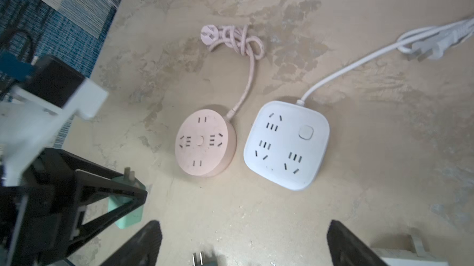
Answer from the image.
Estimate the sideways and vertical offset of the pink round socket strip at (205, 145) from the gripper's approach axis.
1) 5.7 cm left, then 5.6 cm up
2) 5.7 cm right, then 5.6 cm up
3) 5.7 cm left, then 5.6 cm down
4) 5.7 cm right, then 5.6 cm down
3) 5.7 cm left, then 5.6 cm down
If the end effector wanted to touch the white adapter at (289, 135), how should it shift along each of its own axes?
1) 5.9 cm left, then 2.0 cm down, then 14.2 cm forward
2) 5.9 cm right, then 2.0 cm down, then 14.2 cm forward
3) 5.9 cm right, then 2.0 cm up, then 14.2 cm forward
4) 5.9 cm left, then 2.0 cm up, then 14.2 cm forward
2) 5.9 cm right, then 2.0 cm down, then 14.2 cm forward
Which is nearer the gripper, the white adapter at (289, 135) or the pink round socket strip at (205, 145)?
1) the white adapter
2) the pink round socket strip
1) the white adapter
